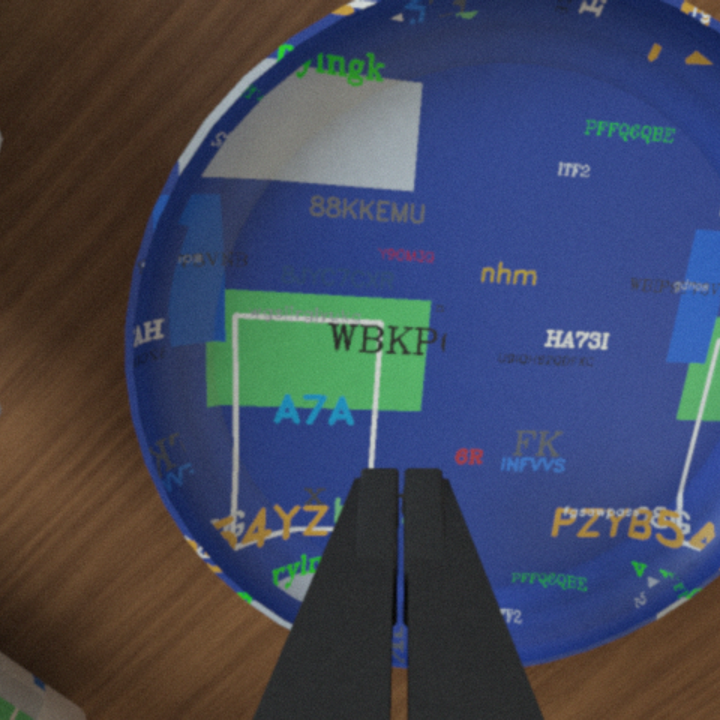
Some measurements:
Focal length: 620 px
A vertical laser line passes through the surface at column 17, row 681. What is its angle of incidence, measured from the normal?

66 degrees

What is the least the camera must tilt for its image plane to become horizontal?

19 degrees

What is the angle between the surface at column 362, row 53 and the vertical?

50 degrees

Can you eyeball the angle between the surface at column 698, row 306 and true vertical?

90 degrees

